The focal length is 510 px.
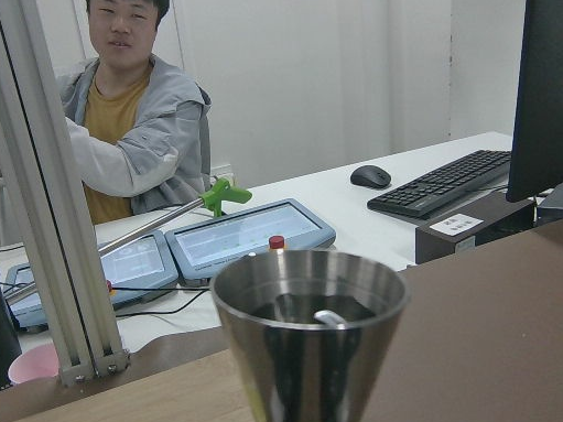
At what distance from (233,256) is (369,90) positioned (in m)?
1.736

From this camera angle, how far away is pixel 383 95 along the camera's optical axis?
2.476 metres

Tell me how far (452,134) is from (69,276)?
6.678 feet

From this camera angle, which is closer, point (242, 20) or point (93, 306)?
point (93, 306)

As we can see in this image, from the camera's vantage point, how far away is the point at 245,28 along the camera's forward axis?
8.024 feet

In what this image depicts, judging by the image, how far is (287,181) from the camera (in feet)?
4.412

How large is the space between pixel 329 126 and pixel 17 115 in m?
2.457

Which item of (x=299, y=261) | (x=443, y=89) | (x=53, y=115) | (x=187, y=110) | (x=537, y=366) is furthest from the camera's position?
(x=443, y=89)

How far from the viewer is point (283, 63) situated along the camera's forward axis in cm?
257.9

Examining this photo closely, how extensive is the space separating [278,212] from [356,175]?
284 mm

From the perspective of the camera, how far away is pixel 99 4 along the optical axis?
115.0 cm

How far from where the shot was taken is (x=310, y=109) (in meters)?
2.723

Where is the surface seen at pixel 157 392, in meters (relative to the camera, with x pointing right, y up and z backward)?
(-0.119, -0.174, -0.494)

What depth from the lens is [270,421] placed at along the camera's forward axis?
0.167 metres

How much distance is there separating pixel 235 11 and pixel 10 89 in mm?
2153

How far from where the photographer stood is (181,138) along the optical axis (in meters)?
1.249

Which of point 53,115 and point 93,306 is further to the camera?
point 93,306

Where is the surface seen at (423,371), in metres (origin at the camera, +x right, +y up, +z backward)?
(0.139, -0.158, -0.513)

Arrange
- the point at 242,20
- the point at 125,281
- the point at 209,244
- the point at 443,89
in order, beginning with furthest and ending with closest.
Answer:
the point at 242,20, the point at 443,89, the point at 209,244, the point at 125,281

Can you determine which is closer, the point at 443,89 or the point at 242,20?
the point at 443,89

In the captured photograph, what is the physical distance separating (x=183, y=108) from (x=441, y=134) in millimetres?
1399

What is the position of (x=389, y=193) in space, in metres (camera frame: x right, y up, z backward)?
(0.241, 0.040, -1.153)

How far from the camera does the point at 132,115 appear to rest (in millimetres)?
1301
